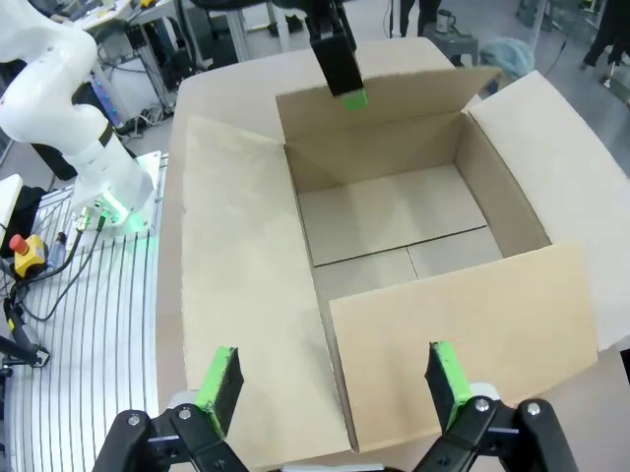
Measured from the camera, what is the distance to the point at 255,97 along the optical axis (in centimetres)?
64.5

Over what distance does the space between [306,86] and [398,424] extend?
0.610 metres

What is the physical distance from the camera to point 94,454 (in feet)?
1.466

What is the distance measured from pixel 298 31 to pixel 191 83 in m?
1.979

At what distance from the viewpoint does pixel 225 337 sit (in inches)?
9.27

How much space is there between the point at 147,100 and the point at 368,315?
2.193 meters

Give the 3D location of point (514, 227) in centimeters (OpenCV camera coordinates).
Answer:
(23.9, -2.2, 38.2)

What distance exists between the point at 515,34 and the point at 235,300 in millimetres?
3166

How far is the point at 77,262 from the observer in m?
0.654

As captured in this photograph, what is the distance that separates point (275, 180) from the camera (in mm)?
370

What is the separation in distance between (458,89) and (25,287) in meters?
0.936

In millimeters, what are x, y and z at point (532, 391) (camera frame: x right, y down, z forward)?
(179, 121, 239)

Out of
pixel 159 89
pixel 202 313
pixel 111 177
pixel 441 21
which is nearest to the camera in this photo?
pixel 202 313

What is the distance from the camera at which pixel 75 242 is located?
610 mm

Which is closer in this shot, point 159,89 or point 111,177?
point 111,177

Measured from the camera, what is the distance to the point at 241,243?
0.294 m

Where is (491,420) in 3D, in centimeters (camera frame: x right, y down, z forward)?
(5.0, 5.0, 8.5)

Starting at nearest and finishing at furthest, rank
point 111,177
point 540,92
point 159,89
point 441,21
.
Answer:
point 540,92 → point 111,177 → point 441,21 → point 159,89

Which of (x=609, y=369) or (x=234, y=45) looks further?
(x=234, y=45)

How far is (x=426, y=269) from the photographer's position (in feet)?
1.390

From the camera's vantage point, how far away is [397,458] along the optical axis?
0.315 metres

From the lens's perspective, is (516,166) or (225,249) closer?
(225,249)
